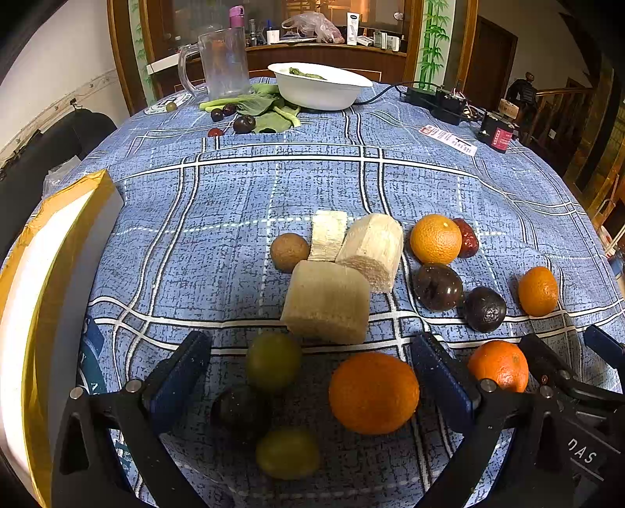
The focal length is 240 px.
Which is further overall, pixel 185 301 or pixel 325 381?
pixel 185 301

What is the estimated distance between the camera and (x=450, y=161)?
0.688 ft

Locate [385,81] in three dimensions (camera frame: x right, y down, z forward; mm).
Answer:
(317, -779, 777)

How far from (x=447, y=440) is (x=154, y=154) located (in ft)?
1.150

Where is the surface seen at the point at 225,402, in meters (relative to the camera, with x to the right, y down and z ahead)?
(-0.033, 0.053, 0.077)

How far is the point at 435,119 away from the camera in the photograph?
31.7 centimetres

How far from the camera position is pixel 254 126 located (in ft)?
0.853

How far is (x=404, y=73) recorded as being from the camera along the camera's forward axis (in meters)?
0.729

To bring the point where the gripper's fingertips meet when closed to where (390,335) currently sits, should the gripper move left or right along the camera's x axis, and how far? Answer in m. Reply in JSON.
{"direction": "right", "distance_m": 0.040}

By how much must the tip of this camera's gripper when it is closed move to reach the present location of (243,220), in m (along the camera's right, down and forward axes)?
(-0.046, -0.064, 0.028)

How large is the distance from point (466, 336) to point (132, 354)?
0.592 feet

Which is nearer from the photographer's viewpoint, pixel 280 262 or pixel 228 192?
pixel 280 262

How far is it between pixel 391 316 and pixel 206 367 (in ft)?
0.312

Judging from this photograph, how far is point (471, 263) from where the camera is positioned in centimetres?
14.1

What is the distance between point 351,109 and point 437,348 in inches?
13.34

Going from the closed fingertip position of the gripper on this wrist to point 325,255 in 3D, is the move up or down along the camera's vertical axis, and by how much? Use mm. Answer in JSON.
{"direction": "up", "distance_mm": 39}

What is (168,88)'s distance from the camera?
0.813 m

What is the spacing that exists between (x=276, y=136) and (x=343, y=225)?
0.150 meters

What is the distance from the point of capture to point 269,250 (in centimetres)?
14.5

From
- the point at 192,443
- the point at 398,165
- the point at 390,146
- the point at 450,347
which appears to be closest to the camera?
the point at 192,443

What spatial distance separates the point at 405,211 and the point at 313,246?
0.089m

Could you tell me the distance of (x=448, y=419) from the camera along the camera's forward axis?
63 millimetres

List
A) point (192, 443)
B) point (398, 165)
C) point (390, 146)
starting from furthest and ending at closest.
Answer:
point (390, 146) → point (398, 165) → point (192, 443)

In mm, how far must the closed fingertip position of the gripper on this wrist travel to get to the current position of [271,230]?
65

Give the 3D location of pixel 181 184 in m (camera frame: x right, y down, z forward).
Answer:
(-0.115, -0.070, 0.184)

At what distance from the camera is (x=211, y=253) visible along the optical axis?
14.3cm

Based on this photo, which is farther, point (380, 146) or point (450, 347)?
point (380, 146)
